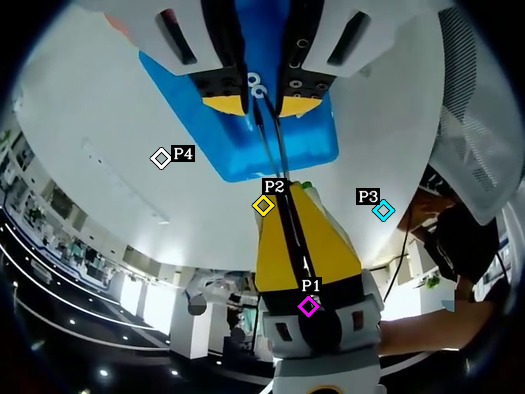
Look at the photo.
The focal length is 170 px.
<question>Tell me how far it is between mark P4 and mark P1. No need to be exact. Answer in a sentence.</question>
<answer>The distance of mark P4 from mark P1 is about 267 millimeters.</answer>
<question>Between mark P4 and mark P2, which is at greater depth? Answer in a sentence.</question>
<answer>Between mark P4 and mark P2, the one lying at greater depth is mark P4.</answer>
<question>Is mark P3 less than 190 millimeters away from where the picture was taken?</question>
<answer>Nope.</answer>
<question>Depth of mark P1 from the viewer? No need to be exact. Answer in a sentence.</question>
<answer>From where the picture was taken, mark P1 is about 76 millimeters away.</answer>
